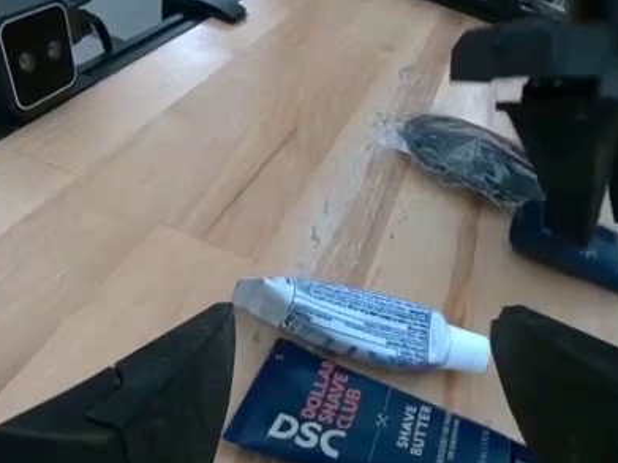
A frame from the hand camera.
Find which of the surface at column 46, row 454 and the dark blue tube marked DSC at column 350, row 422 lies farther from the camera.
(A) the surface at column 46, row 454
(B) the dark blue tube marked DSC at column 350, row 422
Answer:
B
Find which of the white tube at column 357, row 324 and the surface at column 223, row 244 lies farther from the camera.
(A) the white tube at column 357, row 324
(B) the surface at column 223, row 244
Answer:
B
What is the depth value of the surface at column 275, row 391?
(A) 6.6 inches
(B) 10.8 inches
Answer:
A
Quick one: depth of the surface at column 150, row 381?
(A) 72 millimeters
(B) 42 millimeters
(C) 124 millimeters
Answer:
A
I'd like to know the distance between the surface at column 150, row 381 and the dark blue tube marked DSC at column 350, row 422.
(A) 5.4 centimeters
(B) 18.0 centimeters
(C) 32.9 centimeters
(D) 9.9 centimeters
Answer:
D
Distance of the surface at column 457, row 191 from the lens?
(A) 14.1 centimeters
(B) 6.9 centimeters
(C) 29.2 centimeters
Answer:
C
